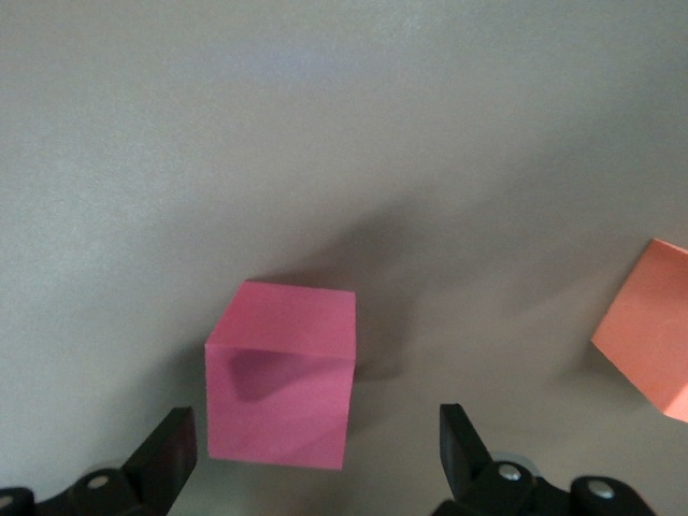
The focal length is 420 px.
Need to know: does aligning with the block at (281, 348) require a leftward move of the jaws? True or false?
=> true
